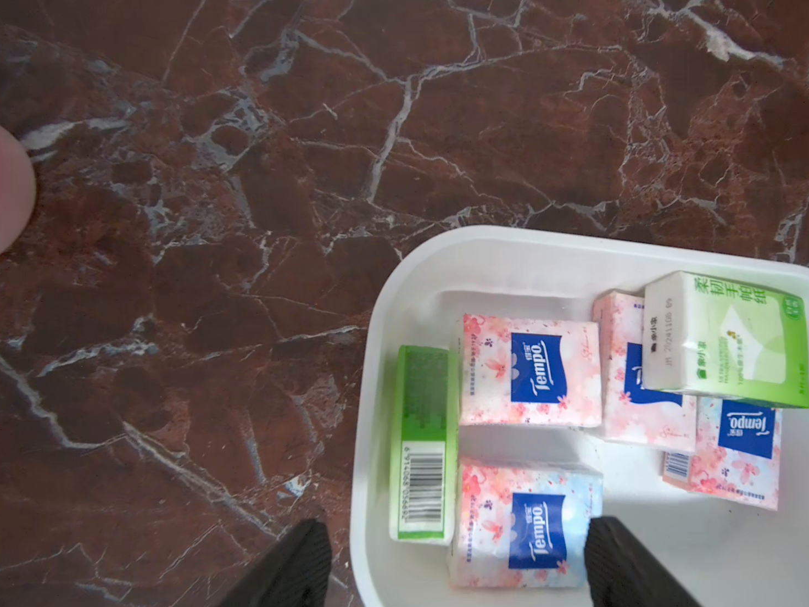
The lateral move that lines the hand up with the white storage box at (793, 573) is 17.0 cm to the right.
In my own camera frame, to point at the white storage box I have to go down.
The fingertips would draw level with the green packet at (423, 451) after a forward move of 5.3 cm.
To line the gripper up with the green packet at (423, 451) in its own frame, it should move 1.4 cm to the left and 2.4 cm down.
